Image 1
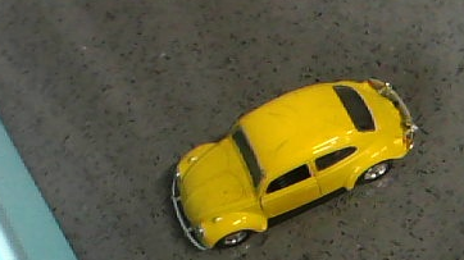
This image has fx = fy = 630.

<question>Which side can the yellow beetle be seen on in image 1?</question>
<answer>Right.</answer>
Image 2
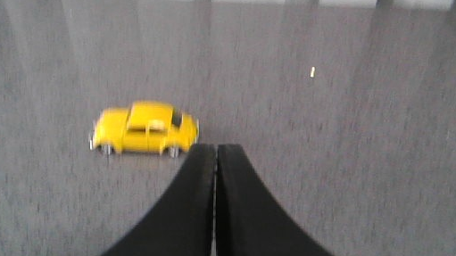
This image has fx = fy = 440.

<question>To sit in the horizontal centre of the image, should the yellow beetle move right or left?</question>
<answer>Right.</answer>
